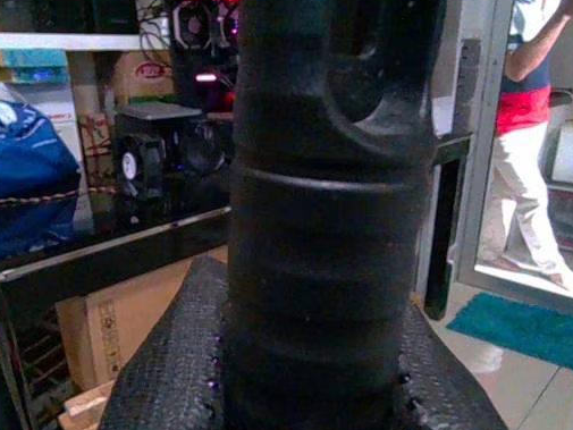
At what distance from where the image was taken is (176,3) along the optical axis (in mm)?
1143

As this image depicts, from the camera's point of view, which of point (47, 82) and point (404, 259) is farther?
point (47, 82)

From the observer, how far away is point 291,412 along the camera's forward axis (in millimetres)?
60

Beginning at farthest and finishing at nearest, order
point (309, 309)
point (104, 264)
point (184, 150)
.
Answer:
point (184, 150) → point (104, 264) → point (309, 309)

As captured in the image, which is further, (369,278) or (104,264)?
(104,264)

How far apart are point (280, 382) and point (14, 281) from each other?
0.65 meters

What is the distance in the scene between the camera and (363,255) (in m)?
0.06

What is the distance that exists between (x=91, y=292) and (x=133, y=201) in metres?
0.22

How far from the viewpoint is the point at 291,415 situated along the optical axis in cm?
6.0

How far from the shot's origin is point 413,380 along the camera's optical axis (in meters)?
0.06

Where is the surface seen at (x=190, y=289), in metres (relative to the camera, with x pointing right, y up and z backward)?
(-0.016, -0.012, -0.075)

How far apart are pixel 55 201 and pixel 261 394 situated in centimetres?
92.2

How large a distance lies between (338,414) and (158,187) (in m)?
0.84

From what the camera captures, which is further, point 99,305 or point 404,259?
point 99,305

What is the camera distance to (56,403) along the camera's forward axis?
685 mm

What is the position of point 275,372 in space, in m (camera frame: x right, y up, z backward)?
(-0.002, -0.021, -0.060)

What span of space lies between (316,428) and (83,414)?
0.73 m

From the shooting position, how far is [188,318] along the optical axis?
6.9cm

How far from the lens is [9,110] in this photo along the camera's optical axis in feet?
3.09

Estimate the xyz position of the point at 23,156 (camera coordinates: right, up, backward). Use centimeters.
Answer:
(-54.6, 12.3, -92.0)

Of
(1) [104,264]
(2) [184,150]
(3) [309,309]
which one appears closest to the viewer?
(3) [309,309]

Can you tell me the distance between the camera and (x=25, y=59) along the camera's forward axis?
3.397ft
